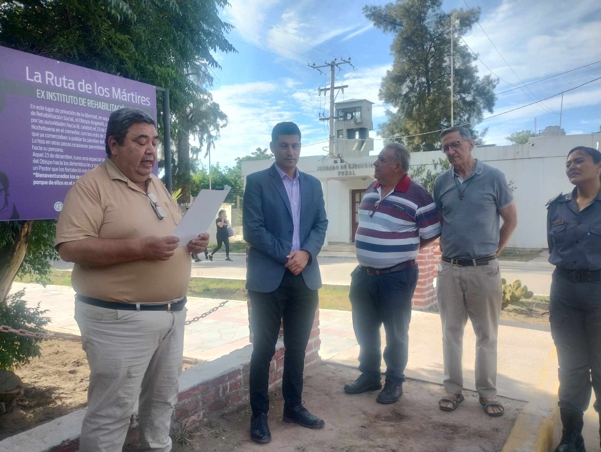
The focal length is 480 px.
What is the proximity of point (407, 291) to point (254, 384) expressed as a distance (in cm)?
143

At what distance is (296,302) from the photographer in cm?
327

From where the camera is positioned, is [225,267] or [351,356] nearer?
[351,356]

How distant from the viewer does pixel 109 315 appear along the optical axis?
2145 mm

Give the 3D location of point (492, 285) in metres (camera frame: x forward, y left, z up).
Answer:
(3.62, -1.46, -0.46)

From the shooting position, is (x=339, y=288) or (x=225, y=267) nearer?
(x=339, y=288)

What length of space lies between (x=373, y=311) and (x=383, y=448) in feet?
3.97

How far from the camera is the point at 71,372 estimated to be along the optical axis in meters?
5.12

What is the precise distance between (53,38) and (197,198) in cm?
254

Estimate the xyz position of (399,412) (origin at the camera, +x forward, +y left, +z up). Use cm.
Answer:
(360, -75, -141)

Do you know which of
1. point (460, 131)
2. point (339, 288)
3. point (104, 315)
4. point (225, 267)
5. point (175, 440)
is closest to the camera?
point (104, 315)

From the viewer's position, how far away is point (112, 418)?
2182mm

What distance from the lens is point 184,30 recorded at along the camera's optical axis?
4930 millimetres

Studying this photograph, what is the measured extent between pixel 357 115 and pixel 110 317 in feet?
85.9

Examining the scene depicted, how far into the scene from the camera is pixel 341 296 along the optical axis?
887 centimetres

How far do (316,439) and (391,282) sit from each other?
4.28ft

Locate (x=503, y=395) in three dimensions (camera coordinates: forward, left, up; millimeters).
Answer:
(3930, -1674, -1396)

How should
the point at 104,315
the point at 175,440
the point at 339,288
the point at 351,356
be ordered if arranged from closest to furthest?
the point at 104,315 → the point at 175,440 → the point at 351,356 → the point at 339,288

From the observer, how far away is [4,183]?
2896 millimetres

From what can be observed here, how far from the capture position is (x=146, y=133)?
2.30 meters

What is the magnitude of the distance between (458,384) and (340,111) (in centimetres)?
2520

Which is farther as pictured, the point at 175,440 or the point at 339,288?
the point at 339,288

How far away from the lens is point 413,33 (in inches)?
1267
